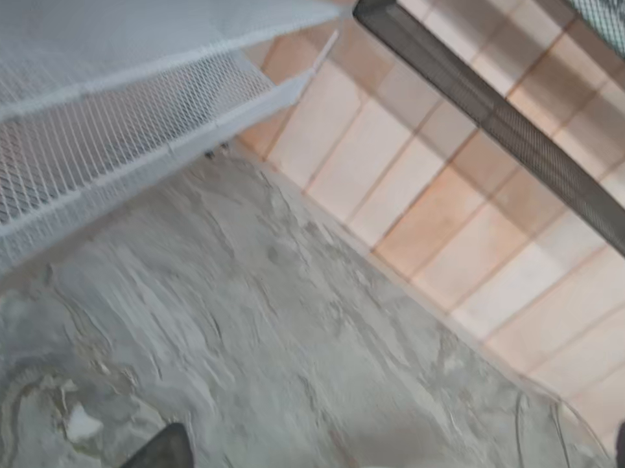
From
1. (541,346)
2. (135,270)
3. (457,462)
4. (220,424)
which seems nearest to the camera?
(220,424)

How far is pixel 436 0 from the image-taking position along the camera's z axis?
1.367 feet

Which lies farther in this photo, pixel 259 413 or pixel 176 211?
pixel 176 211

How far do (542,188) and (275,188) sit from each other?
0.323m

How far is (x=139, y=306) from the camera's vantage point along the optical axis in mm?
405

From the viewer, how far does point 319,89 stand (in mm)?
524

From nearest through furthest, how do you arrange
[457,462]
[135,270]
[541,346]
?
[135,270] < [457,462] < [541,346]

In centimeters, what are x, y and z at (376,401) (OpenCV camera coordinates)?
(6.8, 15.7, 45.2)

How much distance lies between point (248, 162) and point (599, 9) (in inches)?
16.28

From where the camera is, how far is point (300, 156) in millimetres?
581

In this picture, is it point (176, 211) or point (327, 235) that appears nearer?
point (176, 211)

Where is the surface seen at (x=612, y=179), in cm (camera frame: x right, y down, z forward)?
(33.4, -5.5, 42.9)

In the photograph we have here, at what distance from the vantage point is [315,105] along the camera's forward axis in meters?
0.537

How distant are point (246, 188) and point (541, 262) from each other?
1.218 feet

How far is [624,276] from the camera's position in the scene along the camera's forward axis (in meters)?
0.474

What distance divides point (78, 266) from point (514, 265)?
18.05 inches

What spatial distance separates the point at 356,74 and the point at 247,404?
13.23 inches

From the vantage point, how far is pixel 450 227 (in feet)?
1.771

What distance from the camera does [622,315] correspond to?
0.497 meters

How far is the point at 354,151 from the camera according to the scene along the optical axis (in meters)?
0.545

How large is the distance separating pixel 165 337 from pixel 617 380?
1.838ft

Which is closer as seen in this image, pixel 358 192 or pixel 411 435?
pixel 411 435

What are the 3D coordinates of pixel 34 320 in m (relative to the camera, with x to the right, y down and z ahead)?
(-0.191, 0.055, 0.366)
